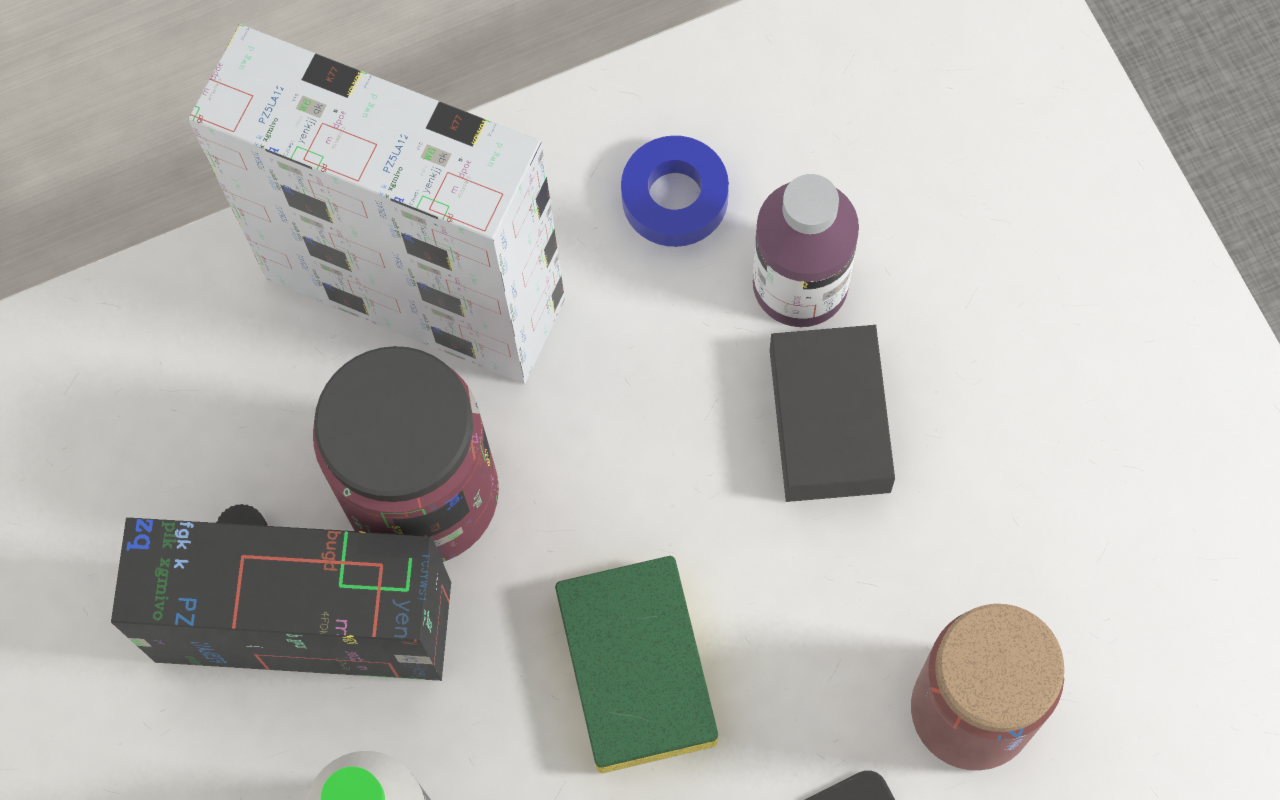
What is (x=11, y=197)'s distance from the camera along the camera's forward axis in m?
1.505

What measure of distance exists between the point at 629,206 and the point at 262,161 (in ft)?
0.865

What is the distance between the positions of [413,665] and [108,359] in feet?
0.897

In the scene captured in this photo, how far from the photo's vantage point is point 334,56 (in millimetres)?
1516

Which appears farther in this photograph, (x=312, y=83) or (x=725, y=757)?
(x=725, y=757)

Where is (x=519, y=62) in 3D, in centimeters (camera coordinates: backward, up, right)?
(-163.6, 24.5, -8.7)

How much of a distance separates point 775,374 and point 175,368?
353 millimetres

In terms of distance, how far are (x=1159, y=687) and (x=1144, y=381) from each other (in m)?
0.180

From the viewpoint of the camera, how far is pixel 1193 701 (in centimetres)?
125.0

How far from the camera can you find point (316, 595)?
1173 mm

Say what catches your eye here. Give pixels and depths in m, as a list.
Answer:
- box [385,201]: 1.121 m

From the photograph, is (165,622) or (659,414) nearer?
(165,622)

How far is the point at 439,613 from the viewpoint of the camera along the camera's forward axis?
123.4cm

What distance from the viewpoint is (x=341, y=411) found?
116.7 cm

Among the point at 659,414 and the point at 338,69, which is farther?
the point at 659,414

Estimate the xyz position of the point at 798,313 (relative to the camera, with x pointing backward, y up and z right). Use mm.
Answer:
(-1303, 50, 92)

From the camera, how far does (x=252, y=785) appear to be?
4.091 ft

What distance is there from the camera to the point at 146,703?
1263 millimetres
